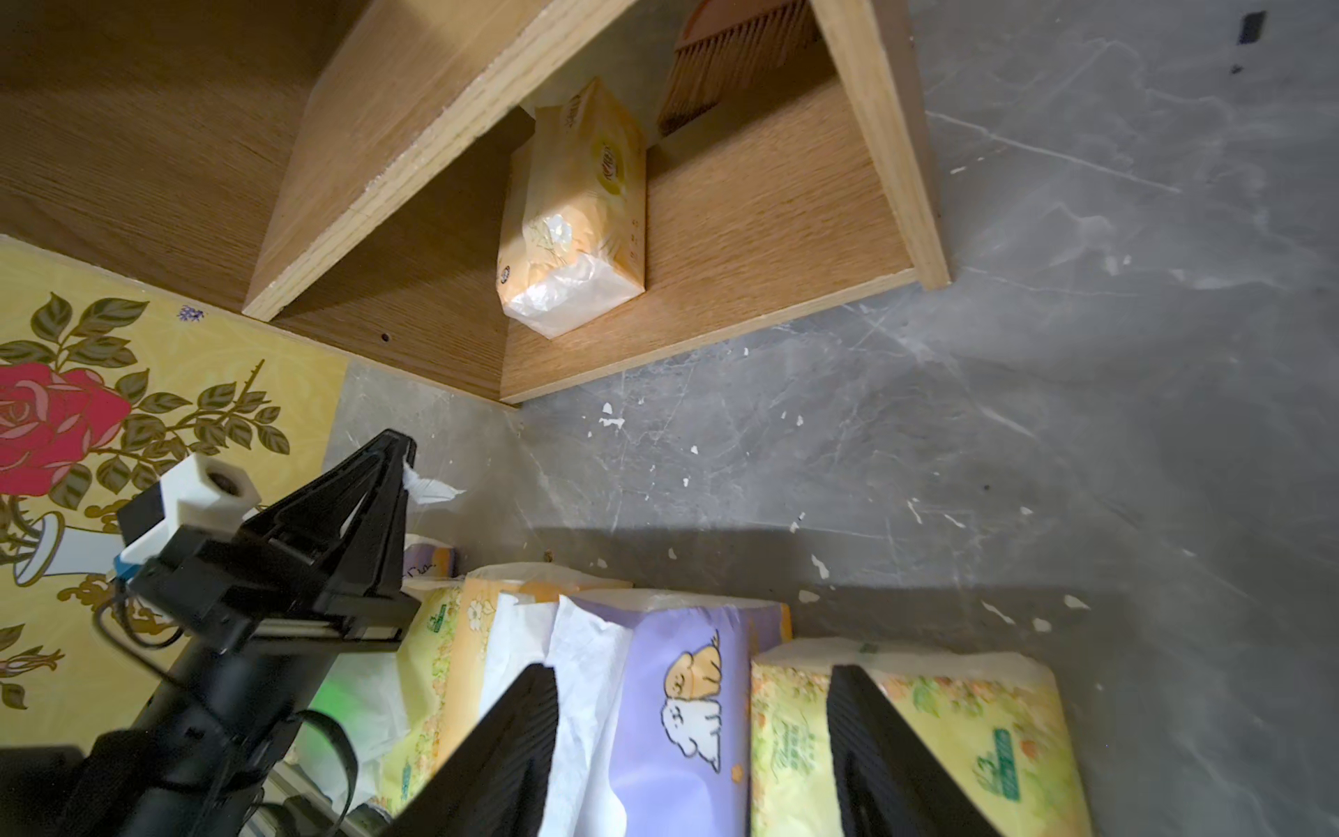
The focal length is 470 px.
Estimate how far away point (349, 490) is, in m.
0.25
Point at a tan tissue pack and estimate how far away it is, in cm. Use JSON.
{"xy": [574, 216], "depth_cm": 26.3}
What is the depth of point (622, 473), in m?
0.29
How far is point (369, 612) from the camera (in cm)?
24.0
